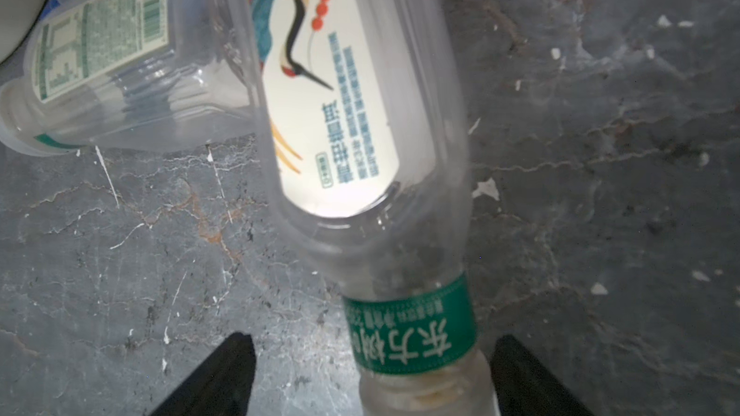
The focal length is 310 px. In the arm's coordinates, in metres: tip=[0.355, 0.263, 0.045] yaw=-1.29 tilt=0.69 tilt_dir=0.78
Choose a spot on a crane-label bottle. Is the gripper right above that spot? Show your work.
Crane-label bottle: at (346, 48)
Where the gripper would land: (369, 348)
Error right in the image: about 0.007 m, ignoring height (the point only appears left of the landing spot because of the viewpoint)
Error up in the image: about 0.073 m
Image right, in the arm's axes = (cos(yaw), sin(yaw)) = (cos(-1.29), sin(-1.29)) = (0.277, -0.961)
Image up, in the arm's axes = (-sin(yaw), cos(yaw)) = (0.961, 0.277)
Move = error right * image right + error up * image up = 0.007 * (0.277, -0.961) + 0.073 * (0.961, 0.277) = (0.072, 0.013) m
New position = tip + move = (0.355, 0.263) + (0.072, 0.013) = (0.427, 0.276) m
Distance to move = sqrt(0.072^2 + 0.013^2) = 0.073 m
Lined up (within 0.02 m)? 0.073 >= 0.02, so no
